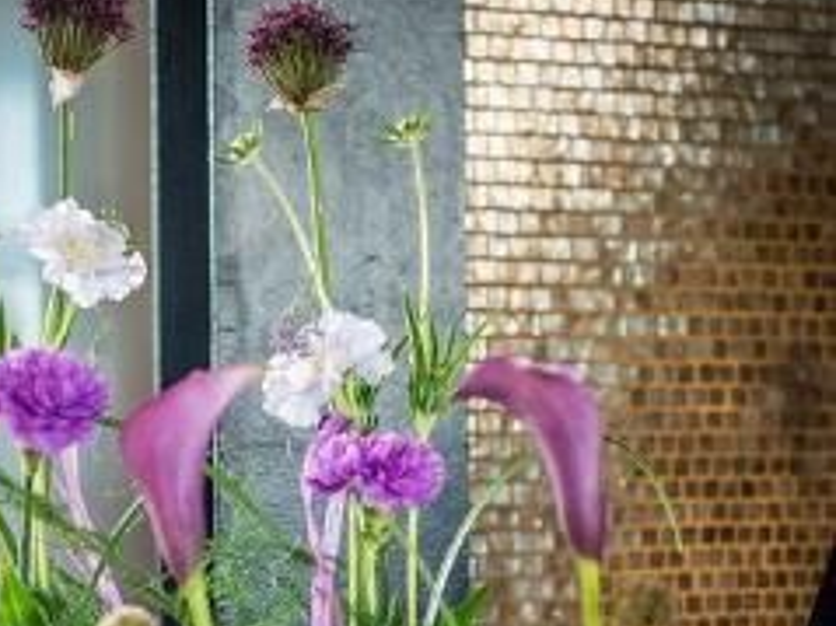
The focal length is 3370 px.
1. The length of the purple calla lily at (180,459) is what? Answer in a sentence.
I'd say 0.09 metres.
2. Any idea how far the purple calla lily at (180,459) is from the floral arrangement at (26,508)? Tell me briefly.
Roughly 0.18 metres in a straight line.
